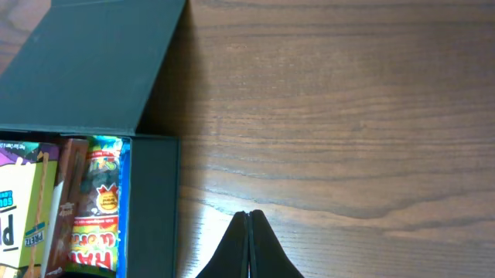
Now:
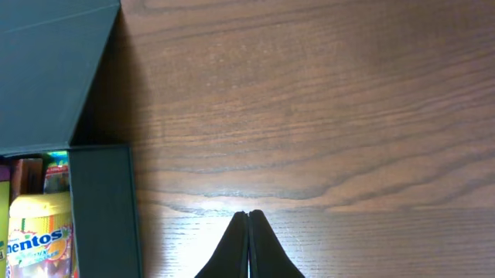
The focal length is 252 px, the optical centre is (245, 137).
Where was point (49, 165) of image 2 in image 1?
[94, 148]
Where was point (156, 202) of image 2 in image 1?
[200, 201]
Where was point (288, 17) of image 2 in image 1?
[369, 30]
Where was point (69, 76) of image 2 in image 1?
[135, 60]
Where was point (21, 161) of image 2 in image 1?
[70, 140]
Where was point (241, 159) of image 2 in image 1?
[299, 168]
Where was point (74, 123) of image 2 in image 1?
[141, 109]
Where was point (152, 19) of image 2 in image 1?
[222, 13]
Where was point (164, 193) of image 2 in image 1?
[210, 192]
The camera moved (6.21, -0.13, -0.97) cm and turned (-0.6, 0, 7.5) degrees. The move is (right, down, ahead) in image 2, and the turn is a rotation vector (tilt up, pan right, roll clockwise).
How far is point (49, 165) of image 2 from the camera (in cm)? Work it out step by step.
Same point in image 1: (94, 148)
Lens distortion: small
Without the rotation = (94, 148) rotated by (0.6, 0, -7.5) degrees = (97, 165)
Shift in x = 97 - 49 = 48 px
Pixels from centre = 97 - 245 = -148 px
Depth = (focal length * move right - pixels from centre * move ahead) / shift = (252 * 6.21 - (-148) * (-0.97)) / 48 = (1564.92 - 143.56) / 48 = 1421.36 / 48 = 29.6 cm
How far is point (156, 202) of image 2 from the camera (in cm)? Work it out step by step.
Same point in image 1: (200, 201)
Lens distortion: small
Without the rotation = (200, 201) rotated by (0.6, 0, -7.5) degrees = (209, 204)
Shift in x = 209 - 156 = 53 px
Pixels from centre = 209 - 245 = -36 px
Depth = (focal length * move right - pixels from centre * move ahead) / shift = (252 * 6.21 - (-36) * (-0.97)) / 53 = (1564.92 - 34.92) / 53 = 1530 / 53 = 28.9 cm
